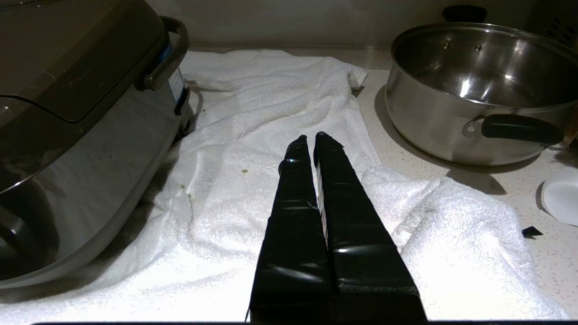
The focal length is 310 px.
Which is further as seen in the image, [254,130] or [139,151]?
[254,130]

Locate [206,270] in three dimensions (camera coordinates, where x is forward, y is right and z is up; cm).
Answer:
(32.2, -8.5, -11.2)

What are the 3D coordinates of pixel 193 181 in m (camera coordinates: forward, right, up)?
(0.409, -0.125, -0.025)

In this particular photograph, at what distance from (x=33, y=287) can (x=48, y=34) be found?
9.83 inches

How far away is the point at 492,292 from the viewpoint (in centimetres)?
24.8

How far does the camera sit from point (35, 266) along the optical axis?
262mm

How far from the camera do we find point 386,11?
586 millimetres

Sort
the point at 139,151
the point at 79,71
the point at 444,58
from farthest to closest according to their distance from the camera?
the point at 444,58 → the point at 139,151 → the point at 79,71

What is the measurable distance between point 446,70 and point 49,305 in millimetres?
628

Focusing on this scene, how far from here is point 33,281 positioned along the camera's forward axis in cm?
27.4

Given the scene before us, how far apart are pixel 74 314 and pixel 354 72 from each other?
0.508 m

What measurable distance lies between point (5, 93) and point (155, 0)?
48.6 cm

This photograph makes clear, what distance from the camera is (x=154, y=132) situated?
1.216 ft

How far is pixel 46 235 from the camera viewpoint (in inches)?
9.99

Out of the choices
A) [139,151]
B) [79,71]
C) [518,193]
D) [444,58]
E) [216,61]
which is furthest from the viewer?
[216,61]

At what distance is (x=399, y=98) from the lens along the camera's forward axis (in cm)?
43.9

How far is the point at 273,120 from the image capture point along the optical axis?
0.495 meters

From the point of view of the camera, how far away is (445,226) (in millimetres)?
271

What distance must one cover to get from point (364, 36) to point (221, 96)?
1.026ft

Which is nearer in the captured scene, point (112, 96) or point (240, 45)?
point (112, 96)

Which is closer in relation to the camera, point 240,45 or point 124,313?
point 124,313

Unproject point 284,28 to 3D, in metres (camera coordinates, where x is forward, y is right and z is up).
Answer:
(0.630, -0.009, 0.272)

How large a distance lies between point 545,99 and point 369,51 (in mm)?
309
